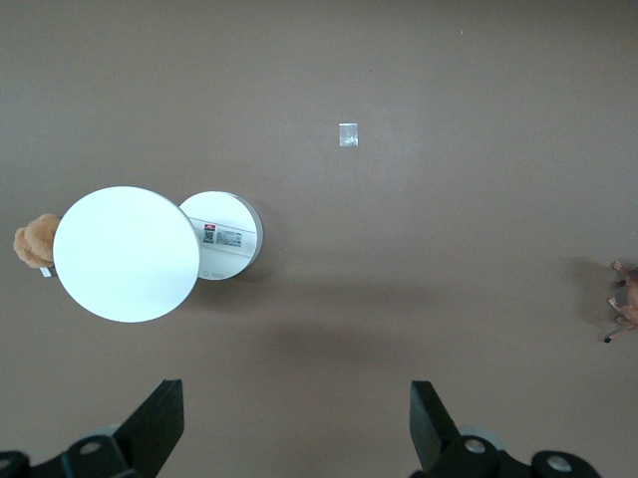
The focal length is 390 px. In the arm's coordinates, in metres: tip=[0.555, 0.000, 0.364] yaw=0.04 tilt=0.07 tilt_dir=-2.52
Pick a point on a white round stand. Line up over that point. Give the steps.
White round stand: at (226, 224)
Going straight down, the gripper lands at: (330, 253)
Error right in the image ≈ -0.134 m
Error up in the image ≈ 0.045 m
Image right, in the arm's axes = (cos(yaw), sin(yaw)) = (cos(0.04), sin(0.04)) = (0.999, 0.040)
Image up, in the arm's axes = (-sin(yaw), cos(yaw)) = (-0.040, 0.999)
Move = error right × image right + error up × image up = -0.134 × (0.999, 0.040) + 0.045 × (-0.040, 0.999) = (-0.136, 0.040) m
Target = tip + move = (0.555, 0.000) + (-0.136, 0.040) = (0.419, 0.040) m
Distance to move = √((-0.136)² + 0.040²) = 0.142 m
Lined up already (within 0.02 m)? 0.142 ≥ 0.02, so no
